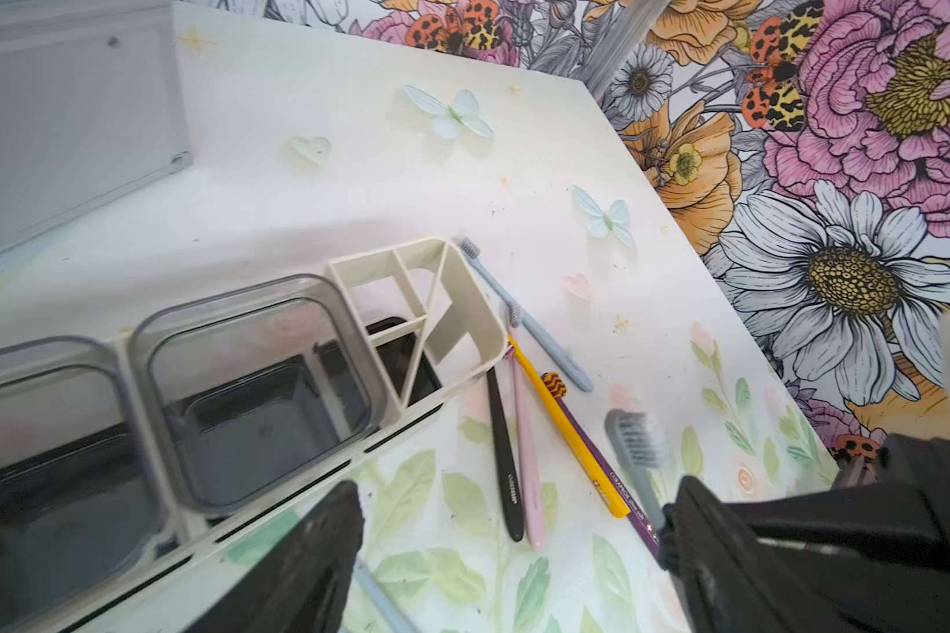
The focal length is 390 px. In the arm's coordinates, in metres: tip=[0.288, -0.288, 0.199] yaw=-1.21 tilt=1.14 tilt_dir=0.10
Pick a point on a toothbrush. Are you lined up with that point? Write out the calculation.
Toothbrush: pixel (566, 367)
Spot straight below the gripper: (365, 545)
Gap right in the picture ≈ 0.155 m
Gap up in the picture ≈ 0.138 m
Picture right, in the arm's axes = (cos(yaw), sin(yaw)) = (cos(-1.21), sin(-1.21)) = (0.353, -0.936)
Picture up, in the arm's axes = (-sin(yaw), cos(yaw)) = (0.936, 0.353)
Move = gap right × picture right + gap up × picture up = 0.155 × (0.353, -0.936) + 0.138 × (0.936, 0.353) = (0.184, -0.096) m
Goal = tip + move = (0.288, -0.288) + (0.184, -0.096) = (0.472, -0.384) m
Distance to move = √(0.184² + (-0.096)²) = 0.208 m
Lined up (within 0.02 m)? 0.208 ≥ 0.02, so no
